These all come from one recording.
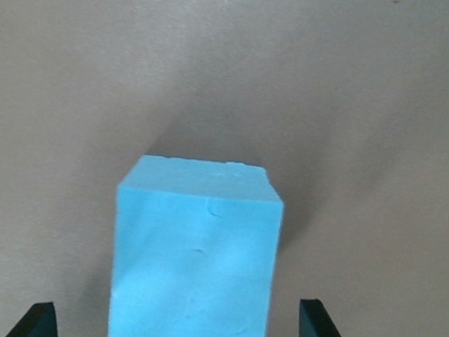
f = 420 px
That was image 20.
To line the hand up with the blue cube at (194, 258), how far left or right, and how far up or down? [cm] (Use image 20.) Right by 0.7 cm, up by 2.4 cm.
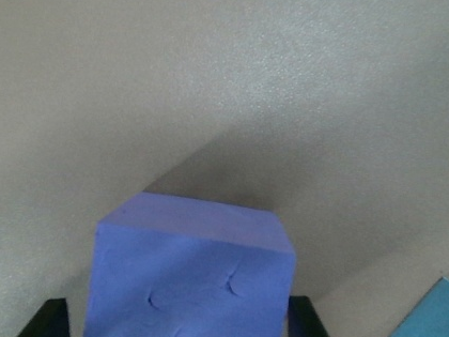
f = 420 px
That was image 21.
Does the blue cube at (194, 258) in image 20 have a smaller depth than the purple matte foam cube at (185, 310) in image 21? No.
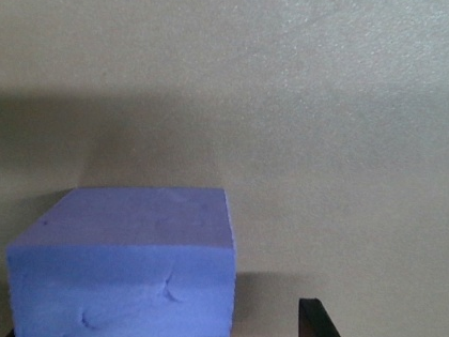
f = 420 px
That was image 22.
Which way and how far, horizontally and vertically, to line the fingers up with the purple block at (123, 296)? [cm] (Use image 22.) Left by 1.1 cm, up by 3.2 cm.
